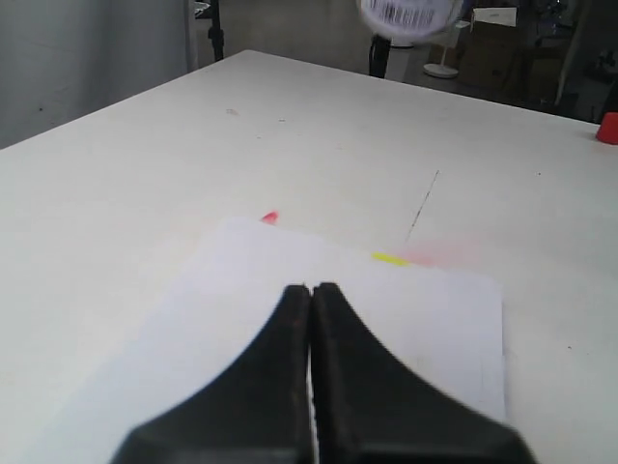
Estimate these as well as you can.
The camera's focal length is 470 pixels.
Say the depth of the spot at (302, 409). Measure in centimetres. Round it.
Approximately 6 centimetres.
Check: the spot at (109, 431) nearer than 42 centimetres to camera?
yep
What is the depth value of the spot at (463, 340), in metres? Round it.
That's 0.33 metres.
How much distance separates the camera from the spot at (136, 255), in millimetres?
Roughly 375 millimetres from the viewpoint.
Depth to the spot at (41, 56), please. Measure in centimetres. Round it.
About 79 centimetres from the camera.
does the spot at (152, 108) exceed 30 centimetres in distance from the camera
yep
